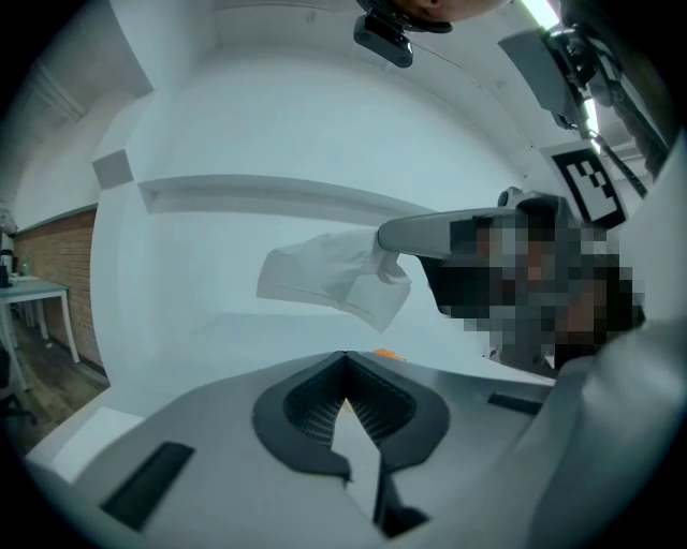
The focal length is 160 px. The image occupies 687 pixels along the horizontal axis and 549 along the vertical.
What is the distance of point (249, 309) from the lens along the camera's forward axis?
2.718 feet

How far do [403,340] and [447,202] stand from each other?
1.04 metres

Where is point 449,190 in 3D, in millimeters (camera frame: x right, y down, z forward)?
(815, -650, 1045)

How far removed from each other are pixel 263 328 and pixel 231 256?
45.8 cm

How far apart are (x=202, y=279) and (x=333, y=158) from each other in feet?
3.31

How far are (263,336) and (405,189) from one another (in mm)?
1111

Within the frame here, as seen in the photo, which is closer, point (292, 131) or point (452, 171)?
point (292, 131)

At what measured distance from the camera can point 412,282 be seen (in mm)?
1114

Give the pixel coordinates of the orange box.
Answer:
[386, 354]

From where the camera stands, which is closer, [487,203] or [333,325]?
[333,325]

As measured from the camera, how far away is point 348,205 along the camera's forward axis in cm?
97.6

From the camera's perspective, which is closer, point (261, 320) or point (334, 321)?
point (261, 320)

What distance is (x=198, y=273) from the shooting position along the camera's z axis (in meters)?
0.74

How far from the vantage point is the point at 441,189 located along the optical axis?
1020mm

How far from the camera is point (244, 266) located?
0.82 metres

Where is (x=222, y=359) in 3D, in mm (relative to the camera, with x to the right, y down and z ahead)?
(-348, 248, 368)

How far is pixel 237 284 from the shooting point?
0.81m

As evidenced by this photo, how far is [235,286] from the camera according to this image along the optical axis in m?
0.81
